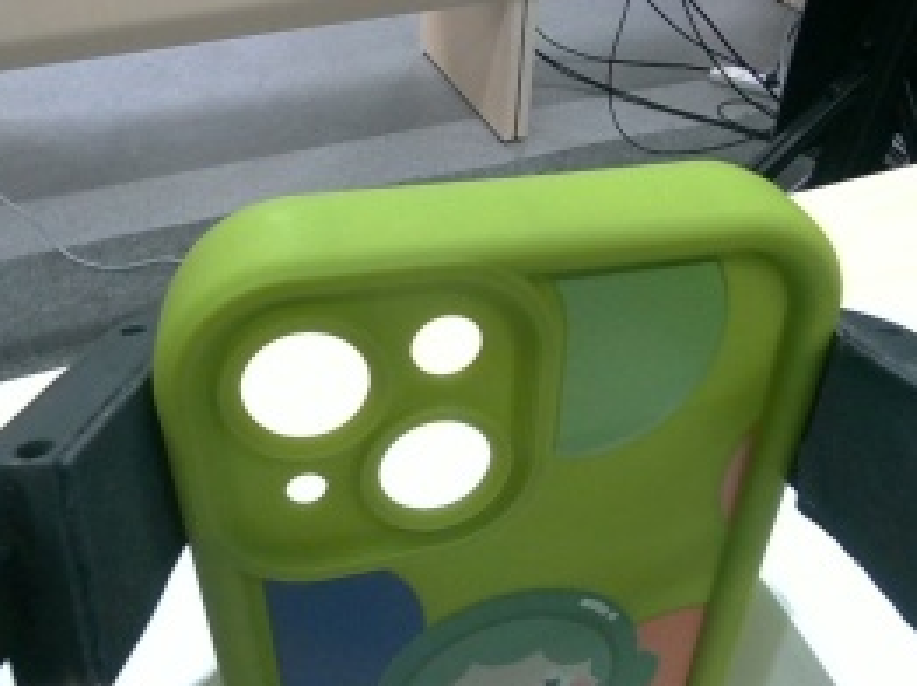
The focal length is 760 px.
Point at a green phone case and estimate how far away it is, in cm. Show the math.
Location: (498, 453)
Edge pixels: (166, 437), (799, 437)
Size in pixels = 799 - 166 = 633 px
Real size ≈ 7.3 cm
Depth = focal length · real size / size in pixels = 760 · 7.3 / 633 = 8.8 cm
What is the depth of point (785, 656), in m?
0.205
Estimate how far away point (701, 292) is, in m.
0.081
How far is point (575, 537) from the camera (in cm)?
9.3
